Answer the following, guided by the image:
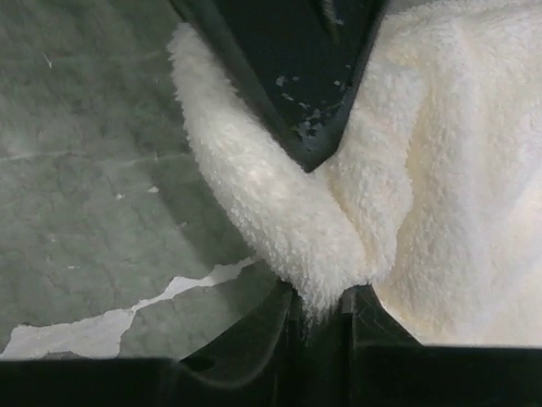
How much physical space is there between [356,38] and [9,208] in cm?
10.3

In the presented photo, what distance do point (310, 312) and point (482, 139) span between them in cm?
7.6

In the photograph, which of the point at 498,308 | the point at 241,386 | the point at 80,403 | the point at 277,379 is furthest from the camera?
the point at 498,308

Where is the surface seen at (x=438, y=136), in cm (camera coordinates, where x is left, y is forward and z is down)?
(-5.0, 13.5, -2.0)

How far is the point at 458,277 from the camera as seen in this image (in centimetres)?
14.1

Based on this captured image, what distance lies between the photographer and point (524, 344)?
0.166m

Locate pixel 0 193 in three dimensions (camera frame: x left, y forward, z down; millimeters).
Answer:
(71, 139, -2)

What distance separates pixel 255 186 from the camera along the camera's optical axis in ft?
0.387

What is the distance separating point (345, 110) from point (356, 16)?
2.4 centimetres

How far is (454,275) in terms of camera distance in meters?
0.141

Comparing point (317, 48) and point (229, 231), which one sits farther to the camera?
point (229, 231)

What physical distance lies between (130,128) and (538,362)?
0.427 ft

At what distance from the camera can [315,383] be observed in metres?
0.116

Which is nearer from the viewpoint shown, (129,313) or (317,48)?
(317,48)

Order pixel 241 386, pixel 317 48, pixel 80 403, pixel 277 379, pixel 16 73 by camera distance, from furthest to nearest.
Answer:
pixel 16 73 > pixel 317 48 > pixel 277 379 > pixel 241 386 > pixel 80 403

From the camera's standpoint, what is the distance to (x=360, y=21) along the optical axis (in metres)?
0.100

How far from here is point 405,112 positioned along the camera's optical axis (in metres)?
0.131

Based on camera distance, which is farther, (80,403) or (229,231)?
(229,231)

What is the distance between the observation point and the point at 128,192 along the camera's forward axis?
145 millimetres

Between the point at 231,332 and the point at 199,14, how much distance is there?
58 millimetres

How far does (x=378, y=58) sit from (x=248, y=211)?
0.194ft

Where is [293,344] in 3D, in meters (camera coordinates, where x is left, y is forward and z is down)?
(-0.005, 0.101, 0.030)

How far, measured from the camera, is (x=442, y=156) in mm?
136
